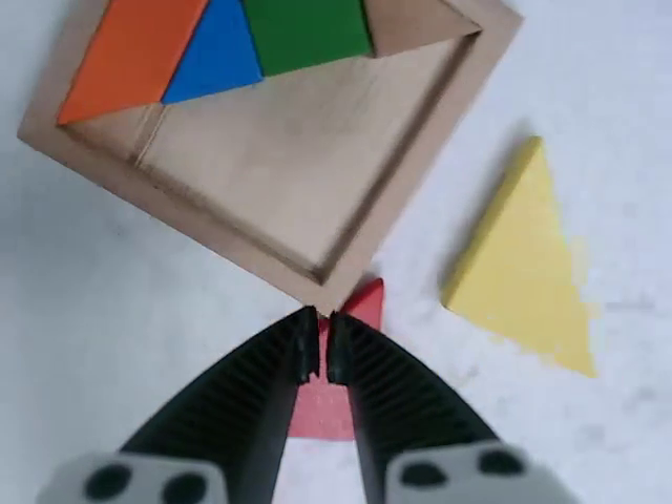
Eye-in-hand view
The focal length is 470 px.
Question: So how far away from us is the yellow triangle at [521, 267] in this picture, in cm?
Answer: ~17.3cm

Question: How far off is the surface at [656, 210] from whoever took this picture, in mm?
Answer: ~178mm

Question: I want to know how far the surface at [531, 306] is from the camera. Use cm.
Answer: ~17.7cm

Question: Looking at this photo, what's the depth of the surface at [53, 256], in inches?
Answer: ~7.0in

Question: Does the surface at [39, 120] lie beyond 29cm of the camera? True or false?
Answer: false

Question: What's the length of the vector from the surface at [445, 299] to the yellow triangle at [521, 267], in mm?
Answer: ~30mm

